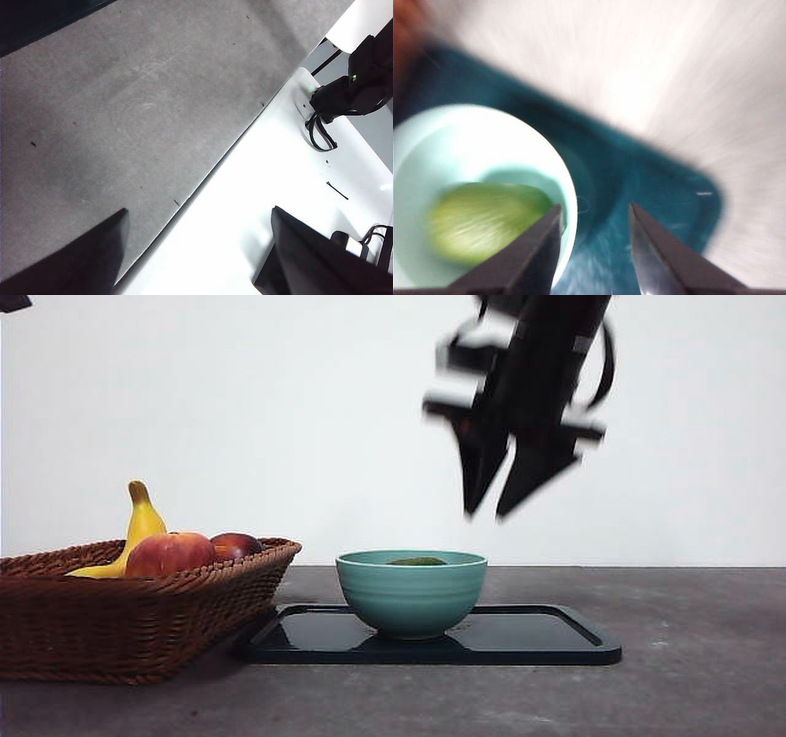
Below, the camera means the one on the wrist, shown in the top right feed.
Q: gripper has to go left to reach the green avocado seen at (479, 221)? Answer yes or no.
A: Yes
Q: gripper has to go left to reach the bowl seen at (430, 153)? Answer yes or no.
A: Yes
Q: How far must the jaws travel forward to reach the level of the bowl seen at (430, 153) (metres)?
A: Something like 0.068 metres.
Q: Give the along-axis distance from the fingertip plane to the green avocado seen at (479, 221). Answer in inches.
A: 1.2 inches.
